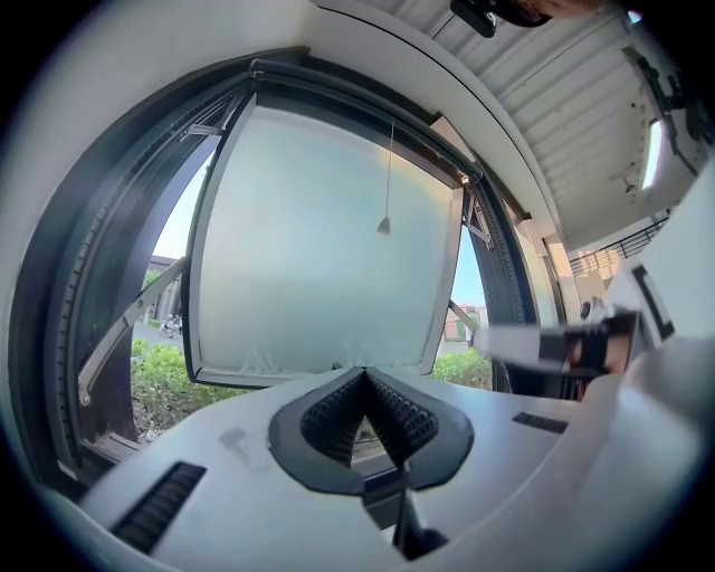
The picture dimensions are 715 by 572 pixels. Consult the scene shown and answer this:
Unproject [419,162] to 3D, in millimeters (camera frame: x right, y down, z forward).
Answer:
(204, -421, 482)

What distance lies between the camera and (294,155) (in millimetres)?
358

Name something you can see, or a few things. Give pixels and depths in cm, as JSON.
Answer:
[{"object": "small pendant", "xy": [384, 225], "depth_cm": 48.7}]

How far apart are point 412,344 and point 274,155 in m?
0.724

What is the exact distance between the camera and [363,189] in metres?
0.446

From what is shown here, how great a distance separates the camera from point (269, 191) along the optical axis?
1.152 feet

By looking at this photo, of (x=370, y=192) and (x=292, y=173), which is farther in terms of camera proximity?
(x=370, y=192)

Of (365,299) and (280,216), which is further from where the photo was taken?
(365,299)

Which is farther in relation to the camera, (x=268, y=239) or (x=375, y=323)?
(x=375, y=323)

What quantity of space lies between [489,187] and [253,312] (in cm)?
86.6

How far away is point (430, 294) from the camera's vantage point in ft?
1.949

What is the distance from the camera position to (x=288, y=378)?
40.9 cm

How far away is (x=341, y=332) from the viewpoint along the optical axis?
468 millimetres

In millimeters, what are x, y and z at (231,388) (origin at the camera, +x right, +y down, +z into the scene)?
(-330, 265, 335)

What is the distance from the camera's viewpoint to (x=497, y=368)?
38.9cm

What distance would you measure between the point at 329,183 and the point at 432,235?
39.3 centimetres

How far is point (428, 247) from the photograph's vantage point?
0.567 meters

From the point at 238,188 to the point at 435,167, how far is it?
23.67 inches
